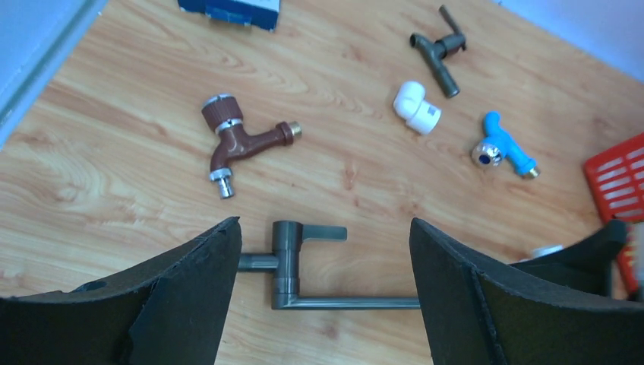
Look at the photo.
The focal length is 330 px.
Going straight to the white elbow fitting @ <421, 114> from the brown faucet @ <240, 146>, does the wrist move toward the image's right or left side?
Right.
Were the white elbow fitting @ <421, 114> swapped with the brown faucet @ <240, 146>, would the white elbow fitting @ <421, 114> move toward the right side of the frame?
No.
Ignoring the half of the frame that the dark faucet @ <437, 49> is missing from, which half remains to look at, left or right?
Right.
